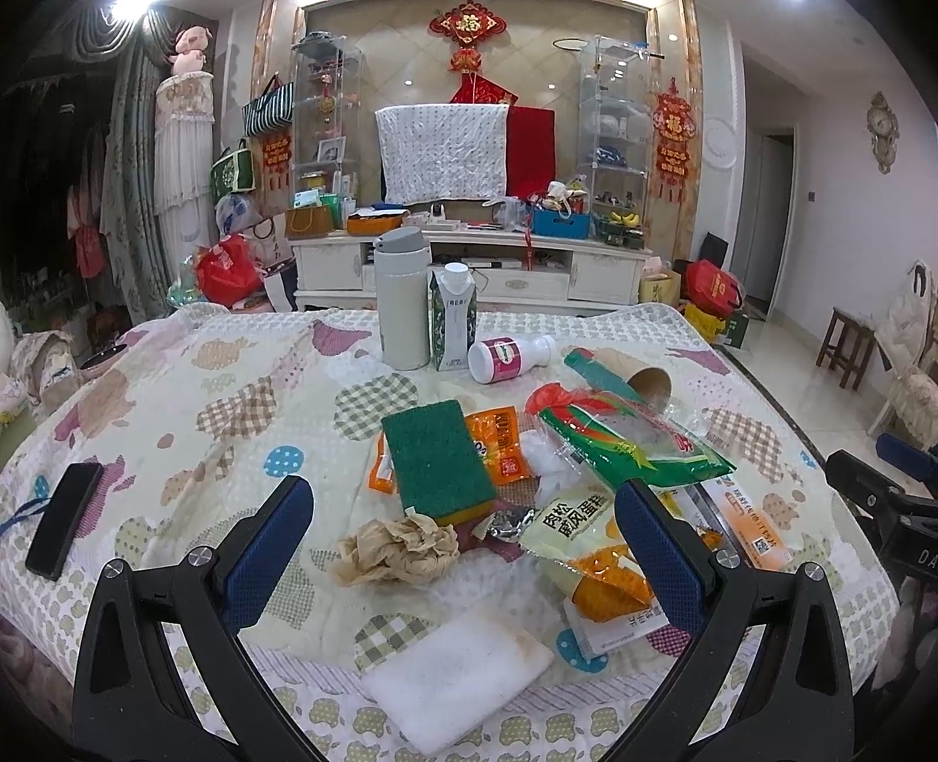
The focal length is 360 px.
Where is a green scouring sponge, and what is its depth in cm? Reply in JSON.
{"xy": [441, 477], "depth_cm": 26.1}
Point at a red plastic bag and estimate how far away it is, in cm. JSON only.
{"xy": [226, 274], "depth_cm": 176.0}
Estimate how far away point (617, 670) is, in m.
0.153
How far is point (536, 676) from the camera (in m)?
0.137
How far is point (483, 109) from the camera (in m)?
1.651
